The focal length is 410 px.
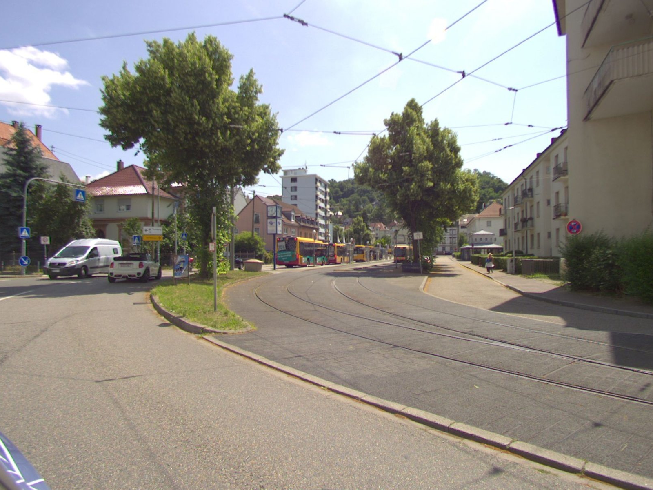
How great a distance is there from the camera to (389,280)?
2349cm

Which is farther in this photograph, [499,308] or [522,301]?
[522,301]

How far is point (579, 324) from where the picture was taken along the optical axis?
8799 mm

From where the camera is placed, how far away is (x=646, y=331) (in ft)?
25.6

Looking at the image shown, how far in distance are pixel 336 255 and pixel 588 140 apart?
1648 inches

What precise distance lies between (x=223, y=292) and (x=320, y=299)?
14.3 ft

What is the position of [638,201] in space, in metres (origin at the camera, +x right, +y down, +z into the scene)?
(12.09, -1.65, 15.81)

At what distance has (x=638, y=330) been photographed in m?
7.97

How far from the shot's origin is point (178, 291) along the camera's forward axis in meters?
13.4

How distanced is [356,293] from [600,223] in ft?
33.9

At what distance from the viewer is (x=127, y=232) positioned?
36226 millimetres

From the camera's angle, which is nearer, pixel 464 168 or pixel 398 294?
pixel 398 294

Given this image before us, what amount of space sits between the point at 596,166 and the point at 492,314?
10.5m

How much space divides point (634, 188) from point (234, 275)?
19.9 metres

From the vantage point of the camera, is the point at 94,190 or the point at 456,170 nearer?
the point at 456,170

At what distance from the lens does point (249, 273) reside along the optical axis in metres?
27.5

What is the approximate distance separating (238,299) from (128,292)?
12.8 feet

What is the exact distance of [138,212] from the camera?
134 feet

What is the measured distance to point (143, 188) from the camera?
135 feet

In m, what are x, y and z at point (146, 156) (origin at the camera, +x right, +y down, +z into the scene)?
(-10.82, -5.20, 24.42)

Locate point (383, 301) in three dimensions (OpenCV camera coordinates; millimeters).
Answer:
(1788, 1731, 12914)

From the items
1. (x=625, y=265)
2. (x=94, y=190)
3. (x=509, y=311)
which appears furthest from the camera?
(x=94, y=190)

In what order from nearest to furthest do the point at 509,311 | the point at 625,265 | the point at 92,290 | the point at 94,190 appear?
the point at 509,311 < the point at 625,265 < the point at 92,290 < the point at 94,190
